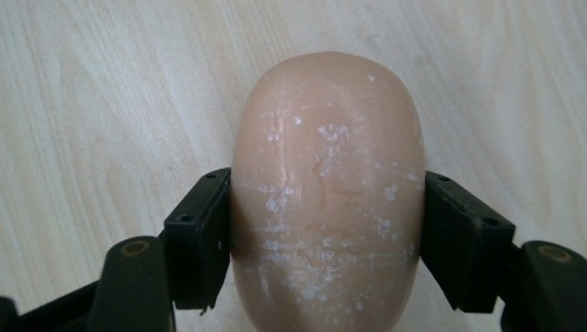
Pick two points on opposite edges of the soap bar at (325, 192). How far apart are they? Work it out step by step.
Real size ≈ 5.1 cm
Opposite edges: (231, 192), (422, 192)
Size in the image = 422 − 231 = 191 px
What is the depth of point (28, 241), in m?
0.129
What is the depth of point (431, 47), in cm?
13.2
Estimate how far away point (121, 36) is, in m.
0.131
